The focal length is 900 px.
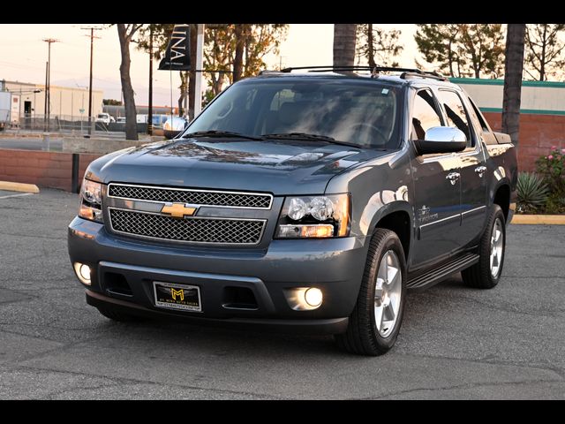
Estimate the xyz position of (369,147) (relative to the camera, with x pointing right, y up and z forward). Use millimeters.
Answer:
(624, 459, 6480)

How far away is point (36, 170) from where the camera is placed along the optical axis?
1728cm

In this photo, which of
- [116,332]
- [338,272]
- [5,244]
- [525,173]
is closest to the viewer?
[338,272]

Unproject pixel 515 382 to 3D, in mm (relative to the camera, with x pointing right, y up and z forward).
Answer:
(1419, -1036, 5512)

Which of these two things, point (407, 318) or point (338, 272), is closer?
point (338, 272)

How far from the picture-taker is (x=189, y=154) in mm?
6031

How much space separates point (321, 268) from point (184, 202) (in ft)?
3.10

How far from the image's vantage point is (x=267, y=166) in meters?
5.65

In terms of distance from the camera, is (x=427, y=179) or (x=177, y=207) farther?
(x=427, y=179)

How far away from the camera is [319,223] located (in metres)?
5.46

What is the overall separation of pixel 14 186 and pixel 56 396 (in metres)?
12.4

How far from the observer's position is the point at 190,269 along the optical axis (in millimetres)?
5449

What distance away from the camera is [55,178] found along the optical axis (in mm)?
17078

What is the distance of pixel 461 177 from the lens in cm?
751

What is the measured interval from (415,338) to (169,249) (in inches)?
82.7

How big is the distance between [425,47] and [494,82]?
1055 inches

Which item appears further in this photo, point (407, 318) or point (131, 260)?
point (407, 318)

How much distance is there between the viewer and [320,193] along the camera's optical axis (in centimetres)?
546

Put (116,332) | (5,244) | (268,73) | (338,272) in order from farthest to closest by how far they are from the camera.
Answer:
1. (5,244)
2. (268,73)
3. (116,332)
4. (338,272)

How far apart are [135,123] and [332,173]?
1309 inches

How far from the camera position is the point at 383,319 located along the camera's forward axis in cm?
612

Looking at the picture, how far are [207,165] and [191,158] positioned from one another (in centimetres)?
24

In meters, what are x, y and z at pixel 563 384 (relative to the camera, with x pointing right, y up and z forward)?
(1.71, -1.05, 5.48)
